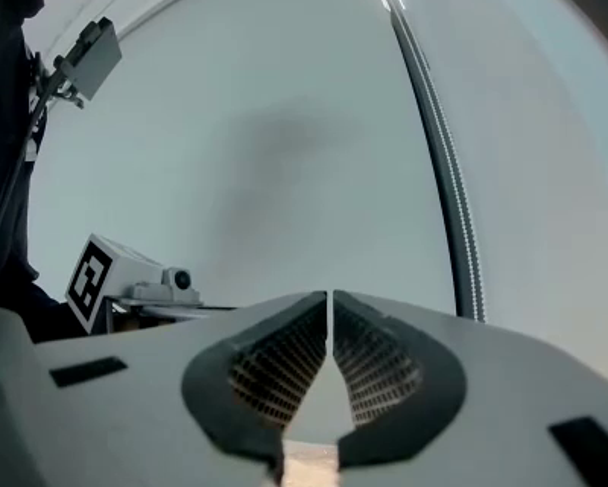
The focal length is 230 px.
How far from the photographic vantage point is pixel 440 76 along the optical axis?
0.923 ft

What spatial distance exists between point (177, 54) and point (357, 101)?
2.421ft

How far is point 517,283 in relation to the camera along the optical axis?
0.186m

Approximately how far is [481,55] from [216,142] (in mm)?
532

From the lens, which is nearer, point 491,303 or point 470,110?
point 470,110

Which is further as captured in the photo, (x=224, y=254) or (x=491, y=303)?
(x=224, y=254)

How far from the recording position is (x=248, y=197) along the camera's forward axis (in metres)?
0.454

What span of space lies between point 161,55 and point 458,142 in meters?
1.060

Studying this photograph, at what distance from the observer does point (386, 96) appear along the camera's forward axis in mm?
364

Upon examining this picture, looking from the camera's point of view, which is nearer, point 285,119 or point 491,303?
point 491,303

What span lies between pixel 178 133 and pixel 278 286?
1.602 feet

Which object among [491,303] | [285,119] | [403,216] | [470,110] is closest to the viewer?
[470,110]

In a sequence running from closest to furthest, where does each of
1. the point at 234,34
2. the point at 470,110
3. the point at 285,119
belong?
the point at 470,110 < the point at 285,119 < the point at 234,34

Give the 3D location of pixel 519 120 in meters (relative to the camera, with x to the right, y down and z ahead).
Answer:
(0.189, -0.096, 0.131)

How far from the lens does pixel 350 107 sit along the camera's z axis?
0.388m

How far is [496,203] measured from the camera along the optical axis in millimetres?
211

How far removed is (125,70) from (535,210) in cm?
142.5

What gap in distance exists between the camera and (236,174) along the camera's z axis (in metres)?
0.468

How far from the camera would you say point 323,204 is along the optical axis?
0.401 metres

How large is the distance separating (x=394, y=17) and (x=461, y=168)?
42.3 cm

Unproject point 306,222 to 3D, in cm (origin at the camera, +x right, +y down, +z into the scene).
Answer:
(0.4, -3.6, 41.0)

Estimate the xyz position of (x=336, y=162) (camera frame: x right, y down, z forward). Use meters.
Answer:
(0.059, -0.147, 0.396)

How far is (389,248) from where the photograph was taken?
14.22 inches
